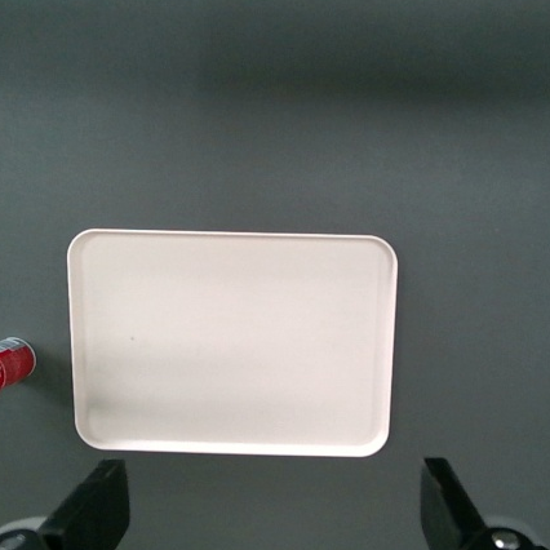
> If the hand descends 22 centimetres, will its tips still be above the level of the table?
yes
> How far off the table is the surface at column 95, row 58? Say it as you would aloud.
zero centimetres
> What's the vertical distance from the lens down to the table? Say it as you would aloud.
fifty-nine centimetres
